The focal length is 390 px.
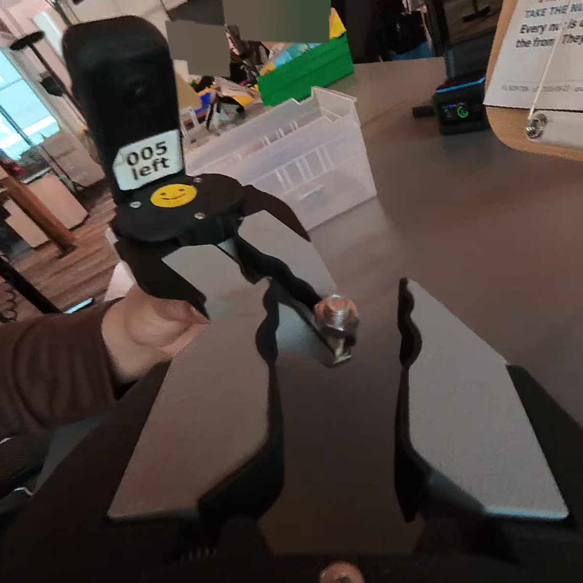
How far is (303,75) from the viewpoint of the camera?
1.179 m

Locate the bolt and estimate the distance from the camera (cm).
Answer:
(340, 306), 15.3 cm

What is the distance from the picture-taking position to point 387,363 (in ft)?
0.792

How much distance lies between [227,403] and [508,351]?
0.182 metres

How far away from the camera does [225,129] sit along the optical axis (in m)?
1.414

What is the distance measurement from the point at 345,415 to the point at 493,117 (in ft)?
0.682

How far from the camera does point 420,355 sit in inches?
3.64

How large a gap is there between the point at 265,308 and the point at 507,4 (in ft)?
0.834

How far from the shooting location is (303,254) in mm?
202

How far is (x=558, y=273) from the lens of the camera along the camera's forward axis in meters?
0.230

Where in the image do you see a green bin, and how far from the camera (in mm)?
(307, 67), 1166 mm

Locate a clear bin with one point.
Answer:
(302,160)

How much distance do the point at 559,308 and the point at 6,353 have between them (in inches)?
15.54

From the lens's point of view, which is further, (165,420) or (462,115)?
(462,115)

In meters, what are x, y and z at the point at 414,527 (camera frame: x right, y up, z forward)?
(0.055, -0.104, 0.159)

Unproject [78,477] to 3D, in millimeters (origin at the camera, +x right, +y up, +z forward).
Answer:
(-36, -32, 70)

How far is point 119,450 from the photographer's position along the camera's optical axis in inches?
2.93

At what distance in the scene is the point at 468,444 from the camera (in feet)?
0.224
